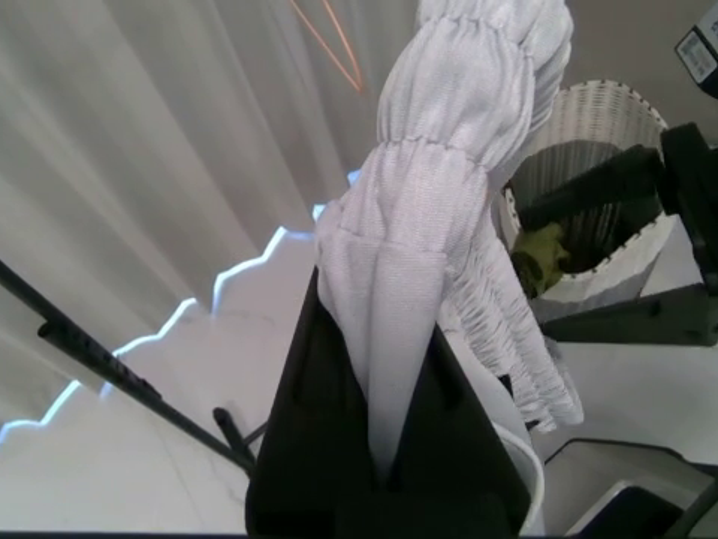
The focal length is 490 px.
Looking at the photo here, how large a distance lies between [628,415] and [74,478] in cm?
139.9

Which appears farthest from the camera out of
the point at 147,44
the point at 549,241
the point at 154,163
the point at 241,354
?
the point at 241,354

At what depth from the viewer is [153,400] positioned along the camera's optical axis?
0.805 meters

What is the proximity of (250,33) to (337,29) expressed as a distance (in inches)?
10.25

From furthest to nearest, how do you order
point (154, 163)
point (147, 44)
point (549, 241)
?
point (154, 163) > point (147, 44) > point (549, 241)

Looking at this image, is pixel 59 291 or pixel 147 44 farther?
pixel 59 291

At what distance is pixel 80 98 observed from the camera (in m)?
0.996

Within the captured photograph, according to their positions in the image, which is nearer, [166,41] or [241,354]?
[166,41]

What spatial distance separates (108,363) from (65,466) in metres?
0.842

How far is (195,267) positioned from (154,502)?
2.154 ft

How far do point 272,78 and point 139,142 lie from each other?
1.257 ft

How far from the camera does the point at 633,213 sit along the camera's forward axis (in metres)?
1.168

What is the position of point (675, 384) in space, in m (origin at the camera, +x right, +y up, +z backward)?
(0.700, -0.255, -1.143)

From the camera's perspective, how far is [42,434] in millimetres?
1349

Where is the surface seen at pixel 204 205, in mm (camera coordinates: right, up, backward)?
(-445, 183, -1365)

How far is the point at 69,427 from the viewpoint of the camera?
1351mm

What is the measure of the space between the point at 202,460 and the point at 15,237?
0.719 m

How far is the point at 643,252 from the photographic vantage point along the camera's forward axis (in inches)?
36.29

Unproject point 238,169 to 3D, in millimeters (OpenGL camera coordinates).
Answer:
(-345, 285, -1370)

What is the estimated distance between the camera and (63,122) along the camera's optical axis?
3.282ft

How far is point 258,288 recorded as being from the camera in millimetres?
1536

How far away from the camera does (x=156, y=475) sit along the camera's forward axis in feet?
4.023

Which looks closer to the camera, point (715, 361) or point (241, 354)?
point (715, 361)
